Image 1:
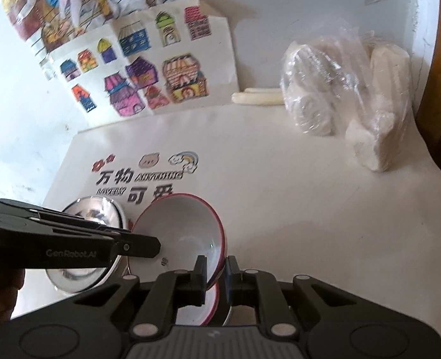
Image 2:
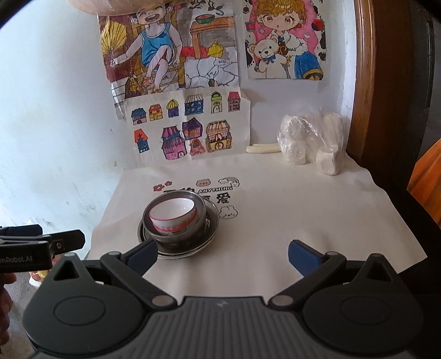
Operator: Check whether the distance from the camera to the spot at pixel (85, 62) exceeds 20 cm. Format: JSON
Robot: {"answer": true}
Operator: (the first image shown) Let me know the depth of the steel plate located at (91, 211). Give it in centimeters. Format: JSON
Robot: {"answer_cm": 33.5}
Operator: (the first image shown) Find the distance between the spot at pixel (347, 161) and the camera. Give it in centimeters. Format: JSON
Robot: {"answer_cm": 30.7}
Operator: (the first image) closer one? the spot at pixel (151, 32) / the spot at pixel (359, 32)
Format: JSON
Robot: {"answer": "spot at pixel (359, 32)"}
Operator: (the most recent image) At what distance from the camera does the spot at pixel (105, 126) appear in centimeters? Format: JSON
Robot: {"answer_cm": 54.5}
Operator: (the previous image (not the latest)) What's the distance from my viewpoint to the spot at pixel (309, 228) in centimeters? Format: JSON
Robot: {"answer_cm": 26.4}
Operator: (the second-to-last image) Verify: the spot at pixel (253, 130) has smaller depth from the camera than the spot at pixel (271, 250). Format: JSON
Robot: {"answer": false}
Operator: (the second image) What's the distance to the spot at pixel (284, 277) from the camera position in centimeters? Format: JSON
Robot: {"answer_cm": 31.8}
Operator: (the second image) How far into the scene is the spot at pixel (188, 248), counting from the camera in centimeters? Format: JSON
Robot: {"answer_cm": 34.8}
